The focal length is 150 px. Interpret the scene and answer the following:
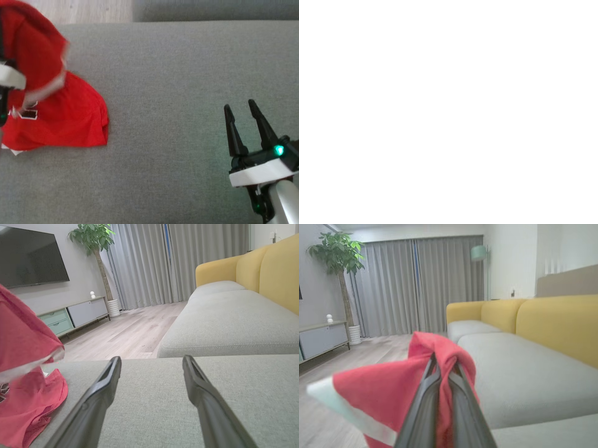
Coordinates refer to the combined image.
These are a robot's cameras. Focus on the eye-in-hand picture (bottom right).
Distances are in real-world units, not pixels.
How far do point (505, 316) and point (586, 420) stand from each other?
4.708 ft

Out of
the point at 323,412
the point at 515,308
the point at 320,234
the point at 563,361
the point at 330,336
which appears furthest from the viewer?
the point at 320,234

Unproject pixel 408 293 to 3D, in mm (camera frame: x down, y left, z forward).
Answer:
(-925, 891, 3381)

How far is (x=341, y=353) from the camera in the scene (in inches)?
90.06

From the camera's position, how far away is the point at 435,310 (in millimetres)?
3491

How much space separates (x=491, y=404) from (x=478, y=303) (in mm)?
2319

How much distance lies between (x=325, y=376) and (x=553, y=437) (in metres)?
1.933

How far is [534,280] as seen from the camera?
1.703 metres

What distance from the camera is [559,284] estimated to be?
138.5cm

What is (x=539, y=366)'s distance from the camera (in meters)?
0.706

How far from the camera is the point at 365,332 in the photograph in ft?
11.270

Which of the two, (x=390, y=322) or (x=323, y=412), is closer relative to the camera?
(x=323, y=412)

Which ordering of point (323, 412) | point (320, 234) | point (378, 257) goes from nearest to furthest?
1. point (323, 412)
2. point (320, 234)
3. point (378, 257)

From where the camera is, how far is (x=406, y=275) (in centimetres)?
330.3

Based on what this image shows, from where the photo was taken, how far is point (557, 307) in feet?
3.413

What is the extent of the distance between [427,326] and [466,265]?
5.216ft

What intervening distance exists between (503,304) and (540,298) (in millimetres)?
542

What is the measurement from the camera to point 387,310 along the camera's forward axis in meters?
3.399

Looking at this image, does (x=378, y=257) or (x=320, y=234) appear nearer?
(x=320, y=234)

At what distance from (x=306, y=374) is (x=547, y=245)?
9.671 feet

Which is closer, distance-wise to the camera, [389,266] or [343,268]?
[343,268]

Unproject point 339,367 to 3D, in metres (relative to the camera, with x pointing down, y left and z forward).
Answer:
(0.377, 1.291, 1.719)

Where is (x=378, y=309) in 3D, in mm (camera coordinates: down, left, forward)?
(-596, 1557, 3376)
